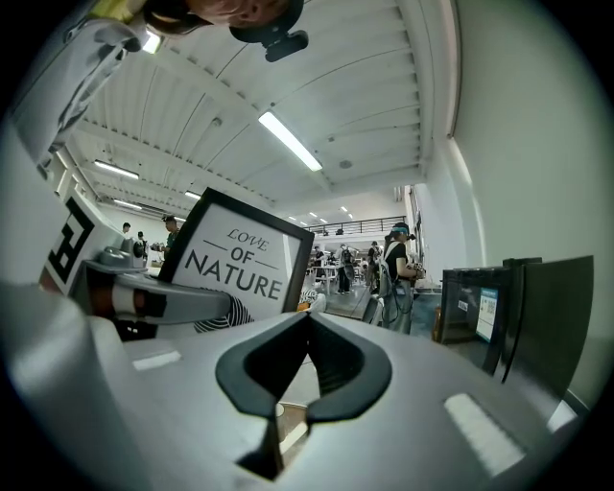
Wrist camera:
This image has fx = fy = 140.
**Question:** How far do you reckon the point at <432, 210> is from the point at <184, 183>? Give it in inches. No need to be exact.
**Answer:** Around 211 in.

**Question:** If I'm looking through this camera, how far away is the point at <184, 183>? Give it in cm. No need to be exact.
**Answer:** Its depth is about 280 cm.

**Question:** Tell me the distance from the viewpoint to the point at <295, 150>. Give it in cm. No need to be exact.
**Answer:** Approximately 168 cm.

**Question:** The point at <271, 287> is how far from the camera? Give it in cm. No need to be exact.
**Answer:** 16 cm, roughly.

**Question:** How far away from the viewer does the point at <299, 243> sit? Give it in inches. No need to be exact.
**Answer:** 8 in from the camera.

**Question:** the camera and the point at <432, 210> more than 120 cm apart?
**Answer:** yes

